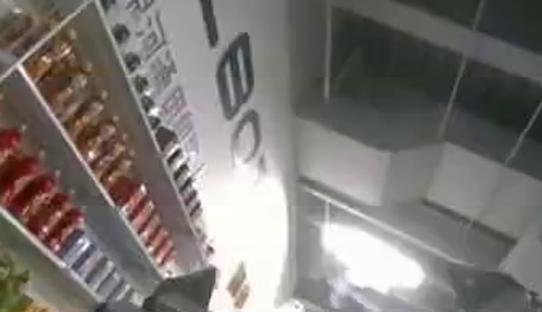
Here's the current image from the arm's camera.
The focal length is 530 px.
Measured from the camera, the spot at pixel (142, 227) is two hundred eighty-eight centimetres away.
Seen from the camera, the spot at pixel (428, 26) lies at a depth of three hundred eighty-nine centimetres.
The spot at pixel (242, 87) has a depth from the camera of three hundred eighty-one centimetres.
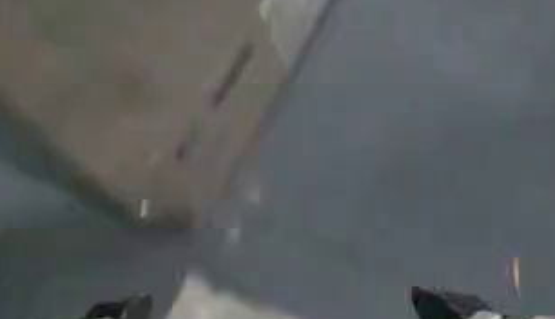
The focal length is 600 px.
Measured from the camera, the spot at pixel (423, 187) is sixty-four centimetres away.
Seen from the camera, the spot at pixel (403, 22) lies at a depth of seventy-three centimetres.
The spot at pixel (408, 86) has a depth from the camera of seventy centimetres.
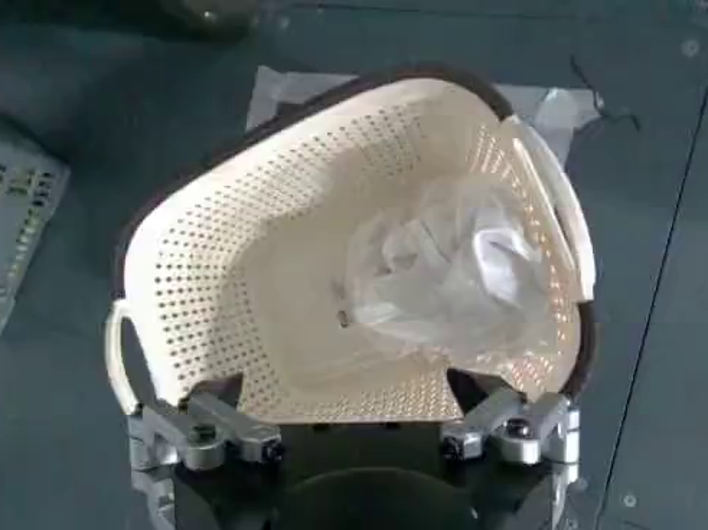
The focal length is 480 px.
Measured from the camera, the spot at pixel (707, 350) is fifty-one centimetres away.
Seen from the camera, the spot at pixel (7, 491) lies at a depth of seventy-four centimetres.
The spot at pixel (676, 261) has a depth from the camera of fifty-two centimetres.
